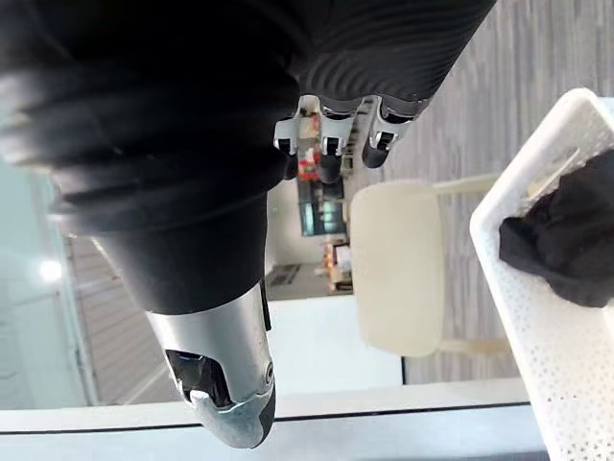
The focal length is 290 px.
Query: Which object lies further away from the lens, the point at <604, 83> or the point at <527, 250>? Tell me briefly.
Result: I think the point at <604, 83>.
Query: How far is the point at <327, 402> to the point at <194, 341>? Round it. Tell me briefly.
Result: The distance is about 75 cm.
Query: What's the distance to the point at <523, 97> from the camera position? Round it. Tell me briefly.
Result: About 100 cm from the camera.
